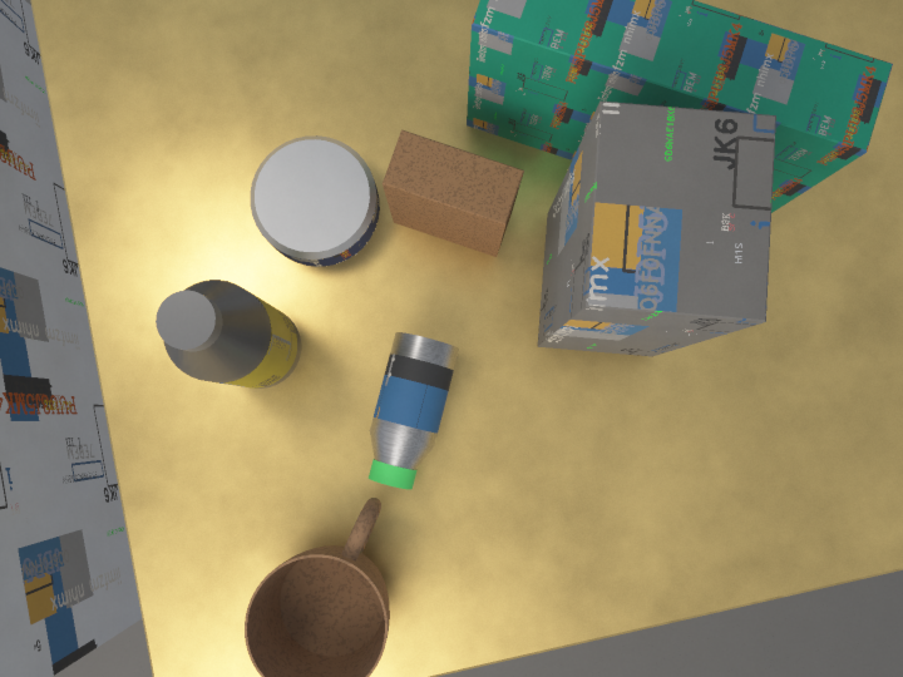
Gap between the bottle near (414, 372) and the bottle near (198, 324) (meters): 0.062
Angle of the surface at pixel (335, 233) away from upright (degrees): 90
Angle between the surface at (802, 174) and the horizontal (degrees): 90
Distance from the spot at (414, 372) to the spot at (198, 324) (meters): 0.158
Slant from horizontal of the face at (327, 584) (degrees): 0
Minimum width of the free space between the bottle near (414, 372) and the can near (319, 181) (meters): 0.064
